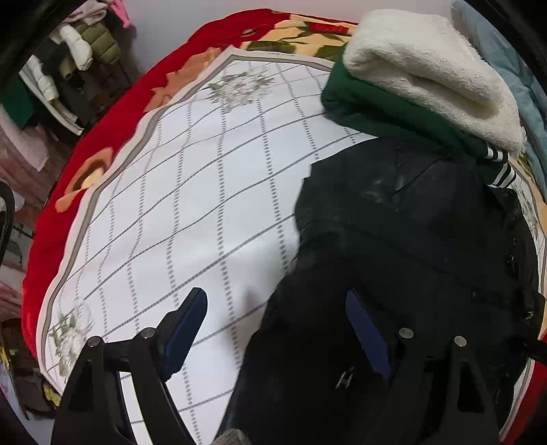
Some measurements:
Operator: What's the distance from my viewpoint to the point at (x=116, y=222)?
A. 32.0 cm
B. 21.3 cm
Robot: B
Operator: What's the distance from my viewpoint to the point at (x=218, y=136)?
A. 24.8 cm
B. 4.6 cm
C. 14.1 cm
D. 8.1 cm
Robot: A
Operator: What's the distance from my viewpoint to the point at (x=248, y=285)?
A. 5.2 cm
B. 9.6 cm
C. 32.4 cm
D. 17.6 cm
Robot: D
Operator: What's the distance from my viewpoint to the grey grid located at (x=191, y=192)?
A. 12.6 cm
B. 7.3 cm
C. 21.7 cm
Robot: C
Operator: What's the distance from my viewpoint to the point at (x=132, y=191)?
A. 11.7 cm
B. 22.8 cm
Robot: B
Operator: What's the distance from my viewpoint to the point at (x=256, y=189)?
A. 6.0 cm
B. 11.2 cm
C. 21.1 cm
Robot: C
